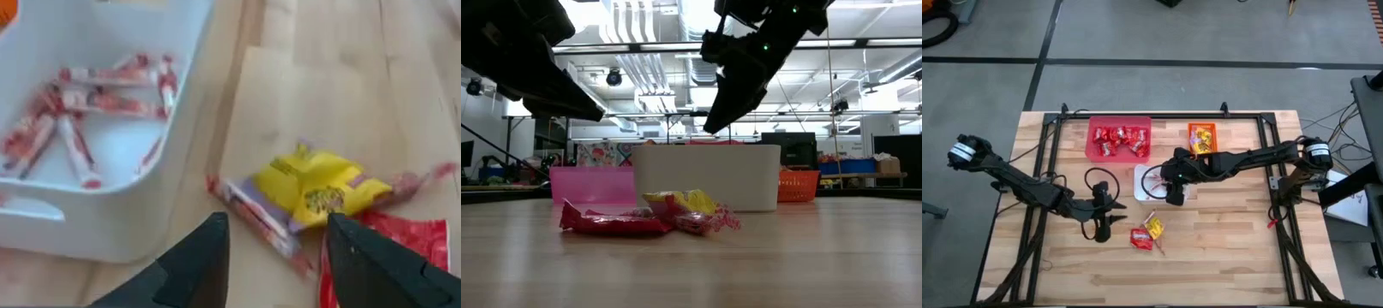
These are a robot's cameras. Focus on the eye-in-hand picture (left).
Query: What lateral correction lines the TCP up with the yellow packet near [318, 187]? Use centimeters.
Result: Right by 3.4 cm.
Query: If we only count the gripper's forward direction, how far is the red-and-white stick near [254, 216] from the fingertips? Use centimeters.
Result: 10.6 cm.
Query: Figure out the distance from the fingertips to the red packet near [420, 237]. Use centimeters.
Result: 15.4 cm.
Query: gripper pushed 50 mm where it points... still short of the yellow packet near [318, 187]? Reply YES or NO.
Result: YES.
